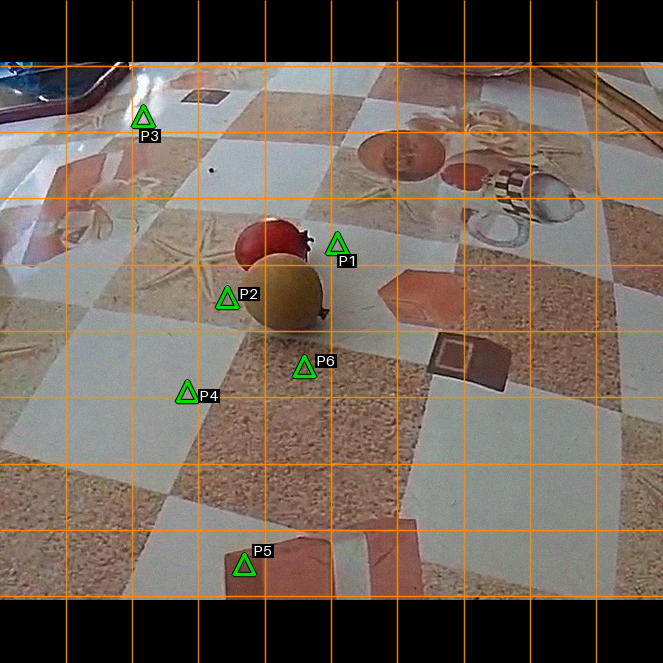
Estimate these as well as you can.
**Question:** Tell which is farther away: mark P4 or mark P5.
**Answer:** Mark P4

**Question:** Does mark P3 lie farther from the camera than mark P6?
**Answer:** Yep

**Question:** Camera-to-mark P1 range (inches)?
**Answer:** 9.3 inches

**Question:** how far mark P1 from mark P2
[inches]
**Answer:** 1.9 inches

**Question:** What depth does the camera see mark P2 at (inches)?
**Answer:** 8.5 inches

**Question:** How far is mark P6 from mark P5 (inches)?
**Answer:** 2.7 inches

